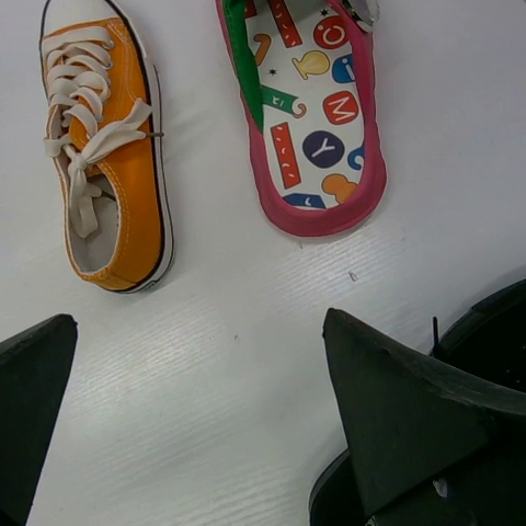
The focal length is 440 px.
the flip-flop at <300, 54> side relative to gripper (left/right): right
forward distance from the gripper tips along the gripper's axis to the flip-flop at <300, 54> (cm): 21.6
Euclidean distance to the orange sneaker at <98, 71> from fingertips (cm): 22.9
